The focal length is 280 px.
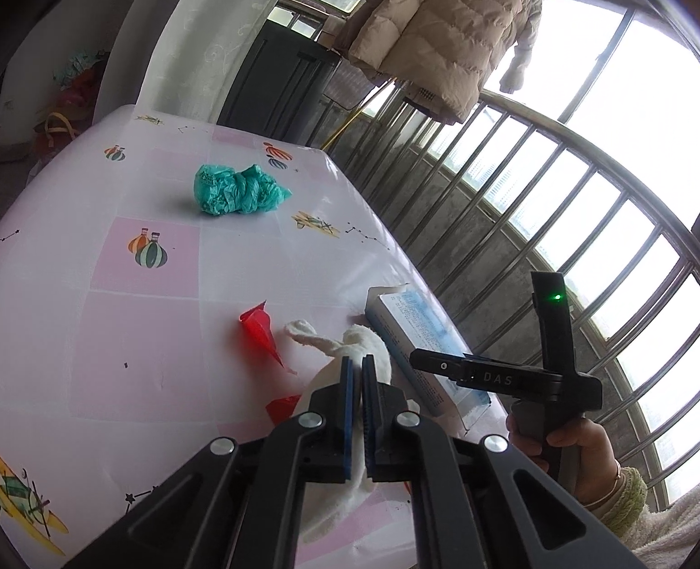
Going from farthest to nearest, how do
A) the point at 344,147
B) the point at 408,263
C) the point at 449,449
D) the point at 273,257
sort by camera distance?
the point at 344,147
the point at 408,263
the point at 273,257
the point at 449,449

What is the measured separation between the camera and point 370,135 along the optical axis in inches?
60.61

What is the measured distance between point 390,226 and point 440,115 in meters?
0.592

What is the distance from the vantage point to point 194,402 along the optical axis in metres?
0.134

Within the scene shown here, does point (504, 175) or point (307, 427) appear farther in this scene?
point (504, 175)

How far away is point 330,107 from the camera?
1.316 metres

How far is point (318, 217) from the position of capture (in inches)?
14.89

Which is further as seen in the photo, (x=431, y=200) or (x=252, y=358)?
(x=431, y=200)

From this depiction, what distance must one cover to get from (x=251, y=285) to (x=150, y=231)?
110 mm

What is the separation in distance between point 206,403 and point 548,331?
23.1 centimetres

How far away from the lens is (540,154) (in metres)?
0.719

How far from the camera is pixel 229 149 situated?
1.343 ft

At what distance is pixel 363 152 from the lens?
1573mm

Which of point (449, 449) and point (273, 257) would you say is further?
point (273, 257)

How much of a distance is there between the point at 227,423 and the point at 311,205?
0.324 m

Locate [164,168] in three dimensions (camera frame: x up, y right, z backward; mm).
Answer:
(152, -237, -276)

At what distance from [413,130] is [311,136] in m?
0.574

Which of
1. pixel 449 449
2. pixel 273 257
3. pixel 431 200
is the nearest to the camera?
pixel 449 449

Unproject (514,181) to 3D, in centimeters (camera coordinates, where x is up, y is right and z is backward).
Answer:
(36.7, 57.6, -80.8)

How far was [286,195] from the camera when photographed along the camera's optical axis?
0.304m

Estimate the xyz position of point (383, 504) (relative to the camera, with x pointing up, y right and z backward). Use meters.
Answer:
(-0.143, 0.022, -0.140)

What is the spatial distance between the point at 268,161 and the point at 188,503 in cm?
50.2

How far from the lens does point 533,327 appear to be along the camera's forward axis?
31.08 inches
